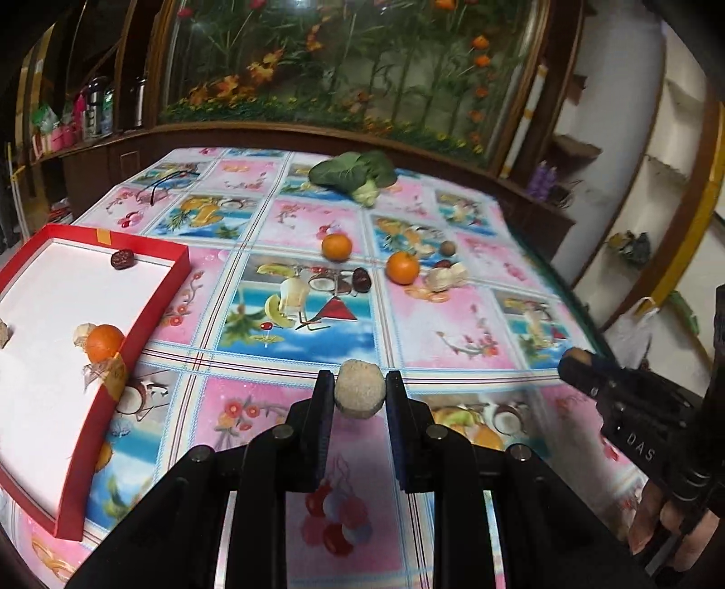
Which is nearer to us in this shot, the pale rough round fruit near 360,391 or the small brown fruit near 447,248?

the pale rough round fruit

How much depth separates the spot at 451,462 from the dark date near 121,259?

around 13.4 cm

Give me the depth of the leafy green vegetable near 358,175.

around 40.6 cm

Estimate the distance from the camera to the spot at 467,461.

around 6.3 cm

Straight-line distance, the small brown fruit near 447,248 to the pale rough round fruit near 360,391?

around 29.6 cm

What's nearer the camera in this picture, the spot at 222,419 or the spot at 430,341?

the spot at 222,419

